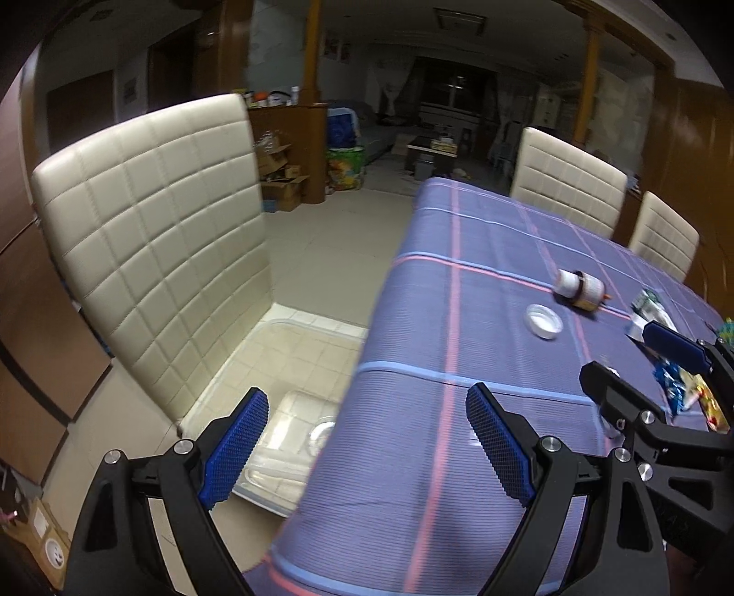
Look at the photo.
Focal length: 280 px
measured depth of the spot at (x=320, y=134) (meters) = 1.9
est. distance the spot at (x=396, y=243) to the spot at (x=193, y=416) (meters) = 1.7
the spot at (x=396, y=243) depth estimate (meters) = 1.9
camera depth of the spot at (x=551, y=366) (meters) = 0.2
the spot at (x=375, y=142) observed depth (meters) = 3.2
